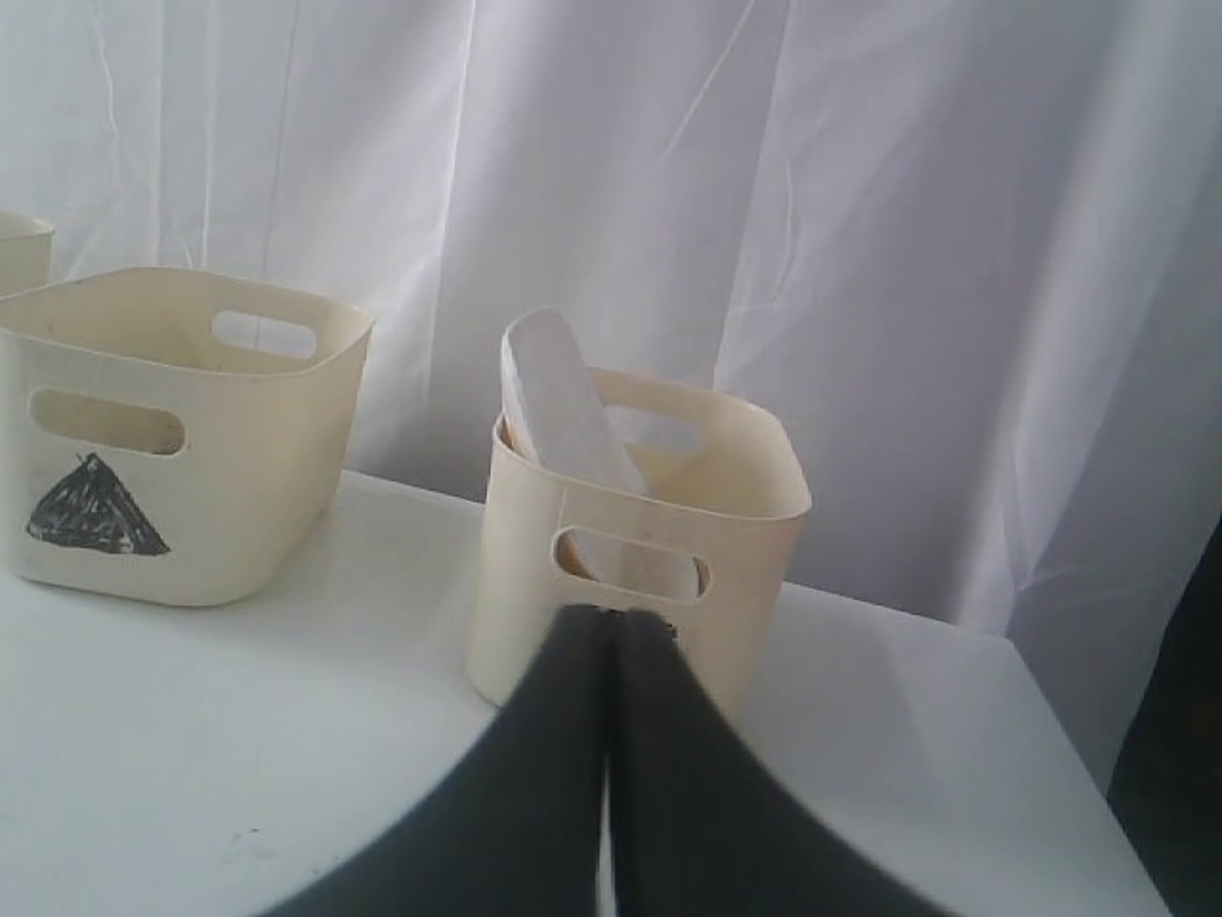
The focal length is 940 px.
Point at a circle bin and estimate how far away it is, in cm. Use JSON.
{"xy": [745, 478], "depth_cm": 67.1}
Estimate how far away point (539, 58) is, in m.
0.733
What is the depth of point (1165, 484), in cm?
73.1
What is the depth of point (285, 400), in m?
0.531
